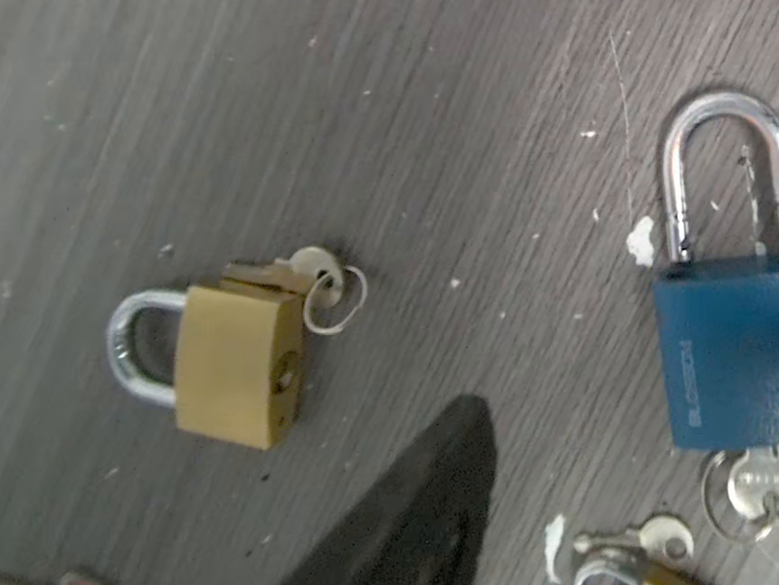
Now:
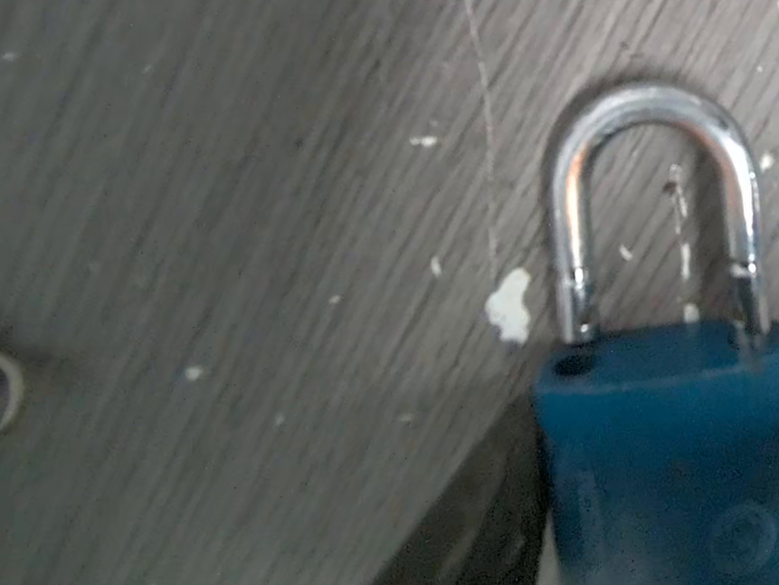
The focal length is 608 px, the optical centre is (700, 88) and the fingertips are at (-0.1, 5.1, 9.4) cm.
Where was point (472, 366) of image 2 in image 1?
[618, 282]
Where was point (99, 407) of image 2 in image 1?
[403, 303]
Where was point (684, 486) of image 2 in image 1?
[748, 353]
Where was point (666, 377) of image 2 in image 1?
[735, 278]
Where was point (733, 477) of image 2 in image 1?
out of view
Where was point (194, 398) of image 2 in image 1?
[455, 299]
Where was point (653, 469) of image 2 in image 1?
[728, 340]
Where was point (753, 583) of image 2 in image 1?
out of view
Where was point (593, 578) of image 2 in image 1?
[691, 415]
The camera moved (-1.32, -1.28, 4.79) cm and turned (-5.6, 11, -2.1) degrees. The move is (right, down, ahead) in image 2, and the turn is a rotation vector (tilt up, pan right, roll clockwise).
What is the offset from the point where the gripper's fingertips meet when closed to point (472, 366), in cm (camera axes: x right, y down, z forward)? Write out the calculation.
Match in image 1: (618, 282)
Lens distortion: small
Without the rotation = (618, 282) rotated by (5.6, -11, 2.1) degrees = (492, 220)
Disparity in y = 220 - 366 = -146 px
Pixels from centre = 220 - 88 = 132 px
Depth = (focal length * move down - pixels from centre * move ahead) / disparity = (608 * (-1.28) - 132 * 4.79) / (-146) = (-778.24 - 632.28) / (-146) = -1410.52 / (-146) = 9.7 cm
Right of the camera ~ -3.6 cm
Down from the camera ~ 4.1 cm
Offset = (right, down, depth) - fingertips = (-3.6, 4.1, 9.7) - (-0.1, 5.1, 9.4) = (-3.5, -1.0, 0.3) cm
Between the fingers? maybe
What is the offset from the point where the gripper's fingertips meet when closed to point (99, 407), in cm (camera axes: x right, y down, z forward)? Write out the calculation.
Match in image 1: (403, 303)
Lens distortion: small
Without the rotation = (403, 303) rotated by (5.6, -11, 2.1) degrees = (246, 246)
Disparity in y = 246 - 407 = -161 px
Pixels from centre = 246 - 88 = 158 px
Depth = (focal length * move down - pixels from centre * move ahead) / disparity = (608 * (-1.28) - 158 * 4.79) / (-161) = (-778.24 - 756.82) / (-161) = -1535.06 / (-161) = 9.5 cm
Right of the camera ~ -9.4 cm
Down from the camera ~ 4.7 cm
Offset = (right, down, depth) - fingertips = (-9.4, 4.7, 9.5) - (-0.1, 5.1, 9.4) = (-9.3, -0.4, 0.1) cm
Between the fingers? no
